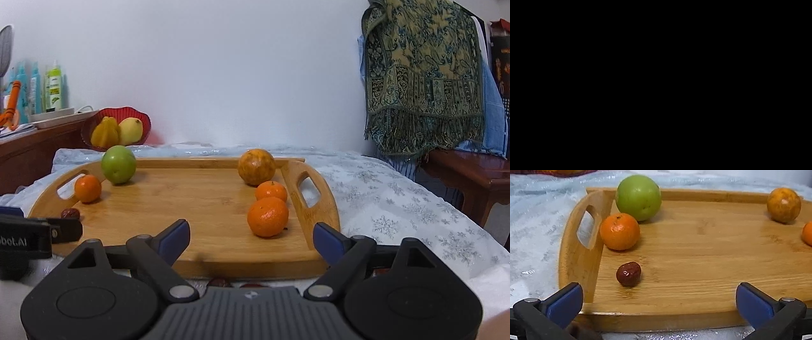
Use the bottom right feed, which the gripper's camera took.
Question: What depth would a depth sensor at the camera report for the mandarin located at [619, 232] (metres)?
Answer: It's roughly 0.255 metres from the lens.

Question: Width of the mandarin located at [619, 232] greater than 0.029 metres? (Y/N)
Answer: Y

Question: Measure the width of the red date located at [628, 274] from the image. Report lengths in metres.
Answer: I'd put it at 0.022 metres.

